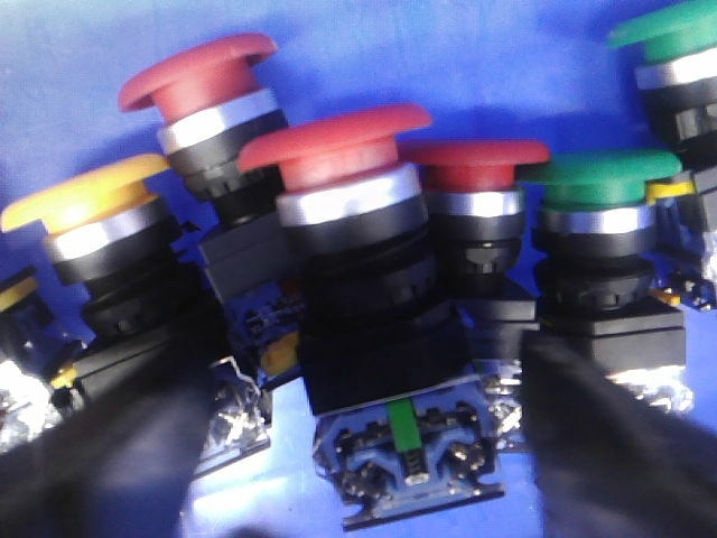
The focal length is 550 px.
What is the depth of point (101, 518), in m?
0.07
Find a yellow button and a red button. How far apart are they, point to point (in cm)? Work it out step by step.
Yellow button: pixel (95, 195), depth ≈ 11.4 cm
Red button: pixel (207, 75), depth ≈ 11.5 cm
Difference across the image ≈ 3.4 cm
Depth difference = 11.5 - 11.4 = 0.1 cm
Straight-line distance = √(difference across the image² + depth difference²) = √(3.4² + 0.1²) = 3.4 cm
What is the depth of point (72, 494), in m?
0.06
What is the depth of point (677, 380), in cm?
13.9
